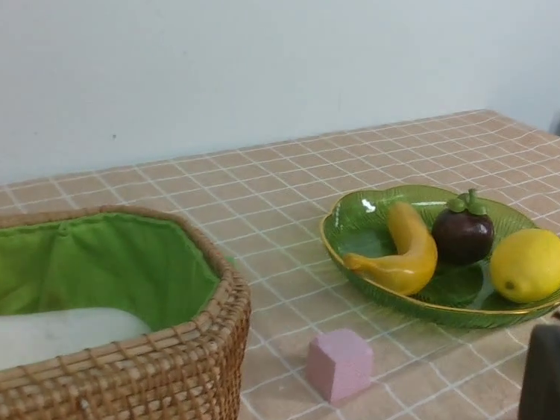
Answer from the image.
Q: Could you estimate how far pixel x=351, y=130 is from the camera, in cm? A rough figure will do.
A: I'd estimate 107 cm.
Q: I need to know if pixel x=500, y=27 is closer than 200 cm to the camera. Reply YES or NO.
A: YES
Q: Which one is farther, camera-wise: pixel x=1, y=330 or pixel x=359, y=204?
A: I think pixel x=359, y=204.
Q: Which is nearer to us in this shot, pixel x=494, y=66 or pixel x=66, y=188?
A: I'd say pixel x=66, y=188.
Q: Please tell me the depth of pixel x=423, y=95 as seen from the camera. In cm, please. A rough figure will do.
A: It's roughly 114 cm from the lens.
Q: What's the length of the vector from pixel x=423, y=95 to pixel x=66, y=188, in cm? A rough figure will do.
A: It comes to 63 cm.
